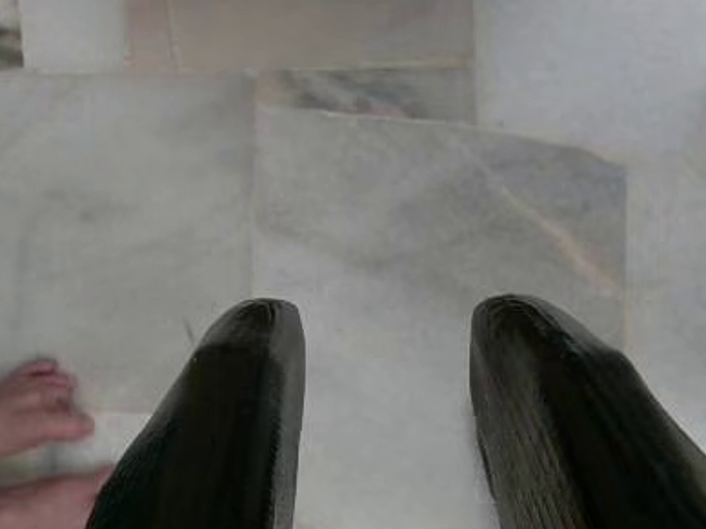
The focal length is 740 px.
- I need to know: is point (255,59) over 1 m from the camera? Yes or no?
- no
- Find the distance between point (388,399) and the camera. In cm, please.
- approx. 65.8 cm
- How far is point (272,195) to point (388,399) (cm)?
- approx. 21.4 cm
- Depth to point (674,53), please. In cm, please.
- approx. 64.3 cm
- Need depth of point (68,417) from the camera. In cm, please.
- approx. 67.9 cm
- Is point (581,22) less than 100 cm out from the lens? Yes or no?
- yes
